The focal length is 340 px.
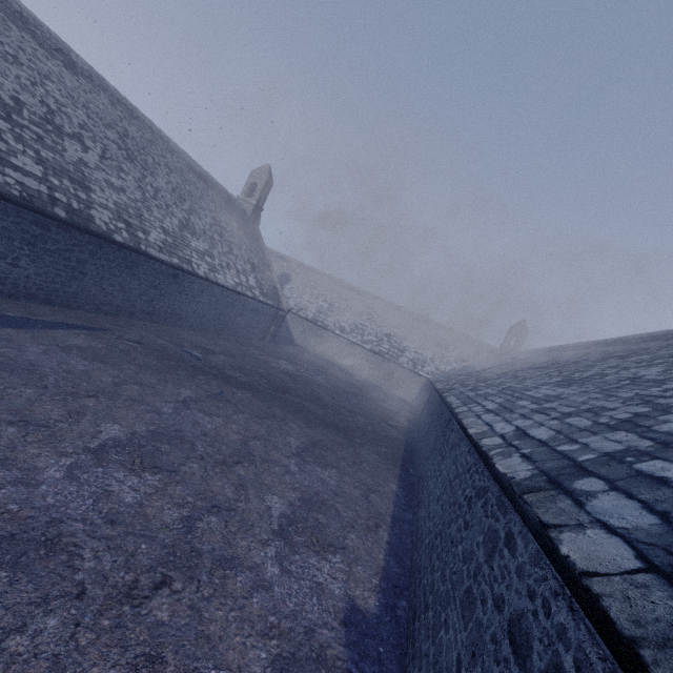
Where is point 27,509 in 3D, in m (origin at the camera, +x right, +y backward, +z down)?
(-3.66, -3.99, 2.05)

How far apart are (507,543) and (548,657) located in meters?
1.22

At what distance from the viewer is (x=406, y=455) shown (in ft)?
45.2

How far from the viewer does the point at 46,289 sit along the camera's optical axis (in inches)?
430

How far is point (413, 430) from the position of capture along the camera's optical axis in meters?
19.7

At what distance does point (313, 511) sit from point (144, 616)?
367 centimetres

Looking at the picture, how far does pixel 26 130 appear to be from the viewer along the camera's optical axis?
10.3 meters

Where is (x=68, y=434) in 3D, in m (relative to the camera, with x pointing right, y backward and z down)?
(-4.43, -5.57, 1.63)

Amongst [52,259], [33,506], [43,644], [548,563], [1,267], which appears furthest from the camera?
[52,259]

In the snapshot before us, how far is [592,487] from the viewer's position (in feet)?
9.36

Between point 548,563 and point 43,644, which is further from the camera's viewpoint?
point 43,644

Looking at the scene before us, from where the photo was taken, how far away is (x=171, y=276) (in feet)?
50.4

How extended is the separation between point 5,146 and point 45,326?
5.12 m

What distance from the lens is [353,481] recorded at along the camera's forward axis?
903 centimetres

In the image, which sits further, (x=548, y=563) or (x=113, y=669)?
(x=113, y=669)

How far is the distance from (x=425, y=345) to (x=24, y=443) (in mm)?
34071

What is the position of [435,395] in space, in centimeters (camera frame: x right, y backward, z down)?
(536, -1814, 320)

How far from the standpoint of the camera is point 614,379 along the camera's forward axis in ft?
22.4

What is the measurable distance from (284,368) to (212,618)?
16005mm

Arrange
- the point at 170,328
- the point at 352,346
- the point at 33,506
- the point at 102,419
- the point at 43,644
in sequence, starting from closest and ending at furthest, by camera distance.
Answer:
the point at 43,644, the point at 33,506, the point at 102,419, the point at 170,328, the point at 352,346

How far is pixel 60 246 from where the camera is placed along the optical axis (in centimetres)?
1073

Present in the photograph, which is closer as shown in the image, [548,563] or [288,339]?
[548,563]

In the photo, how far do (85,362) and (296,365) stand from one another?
1460 cm
